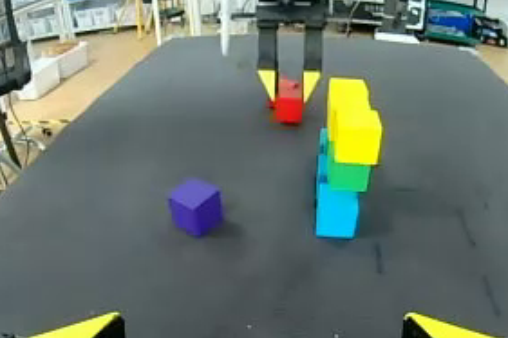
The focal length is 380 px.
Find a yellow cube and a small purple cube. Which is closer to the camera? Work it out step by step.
Yellow cube: pixel (357, 136), depth ≈ 25.6 cm
Small purple cube: pixel (196, 199), depth ≈ 28.4 cm
Compare the depths: 25.6 < 28.4
Closer: yellow cube
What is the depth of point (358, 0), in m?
3.46
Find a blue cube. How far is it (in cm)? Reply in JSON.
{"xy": [335, 221], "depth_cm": 28.7}
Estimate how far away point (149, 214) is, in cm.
31.8
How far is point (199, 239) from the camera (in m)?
0.29
